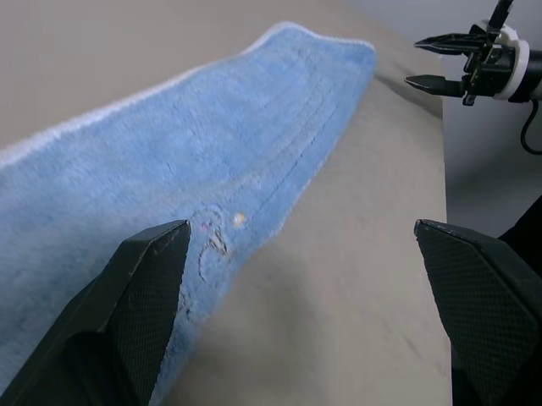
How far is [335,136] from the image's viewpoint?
277 millimetres

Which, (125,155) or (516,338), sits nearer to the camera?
(516,338)

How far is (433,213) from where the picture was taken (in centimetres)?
26.5

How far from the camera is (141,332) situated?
0.07 m

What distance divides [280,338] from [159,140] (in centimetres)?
12.1

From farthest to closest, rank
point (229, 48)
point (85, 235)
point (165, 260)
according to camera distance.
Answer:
point (229, 48) > point (85, 235) > point (165, 260)

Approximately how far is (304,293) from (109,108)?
0.15 m

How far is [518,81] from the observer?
355 mm

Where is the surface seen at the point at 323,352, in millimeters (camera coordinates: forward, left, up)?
(150, -24, -67)

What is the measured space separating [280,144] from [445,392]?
169 mm

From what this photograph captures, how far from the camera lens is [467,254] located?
0.251 ft

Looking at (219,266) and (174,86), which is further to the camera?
(174,86)

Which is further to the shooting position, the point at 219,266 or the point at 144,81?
the point at 144,81

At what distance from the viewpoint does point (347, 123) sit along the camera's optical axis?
0.30m

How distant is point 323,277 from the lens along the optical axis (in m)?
0.18

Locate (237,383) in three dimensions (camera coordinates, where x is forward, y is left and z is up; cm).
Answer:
(12.6, 1.3, -6.8)

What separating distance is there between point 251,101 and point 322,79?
4.30 inches

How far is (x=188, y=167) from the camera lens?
0.18 m

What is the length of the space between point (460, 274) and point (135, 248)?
0.08 m

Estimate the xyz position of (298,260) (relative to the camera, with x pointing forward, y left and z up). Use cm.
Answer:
(17.8, -1.5, -3.0)

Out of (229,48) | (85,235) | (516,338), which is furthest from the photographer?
(229,48)

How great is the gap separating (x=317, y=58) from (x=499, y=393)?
0.34 meters

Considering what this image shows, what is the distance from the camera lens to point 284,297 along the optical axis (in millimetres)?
160
